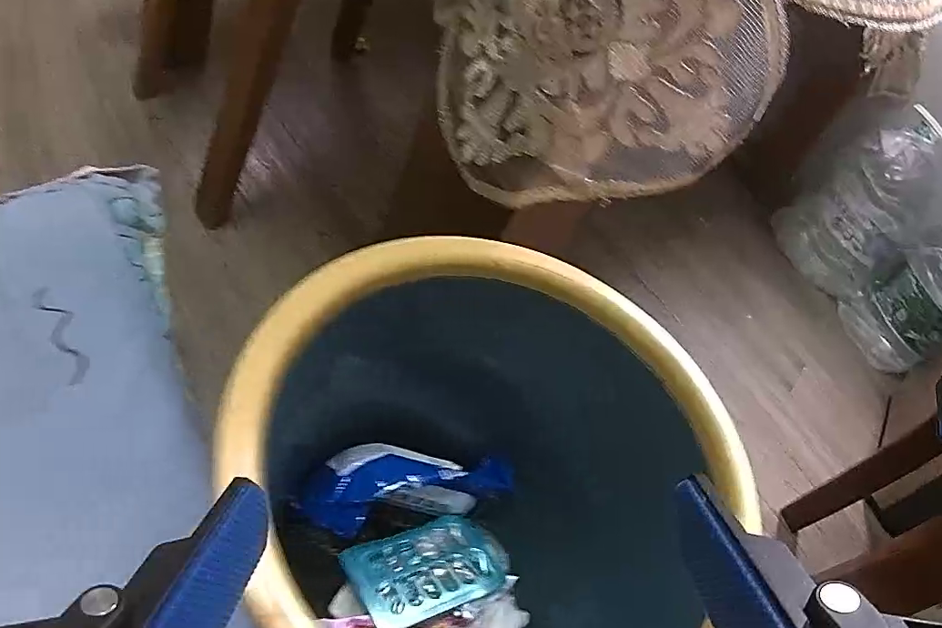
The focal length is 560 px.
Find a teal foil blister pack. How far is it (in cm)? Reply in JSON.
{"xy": [448, 562], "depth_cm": 35.2}
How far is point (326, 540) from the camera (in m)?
0.35
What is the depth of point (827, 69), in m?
1.02
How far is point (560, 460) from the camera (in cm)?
37.1
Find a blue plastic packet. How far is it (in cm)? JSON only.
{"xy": [372, 472], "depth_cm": 35.3}
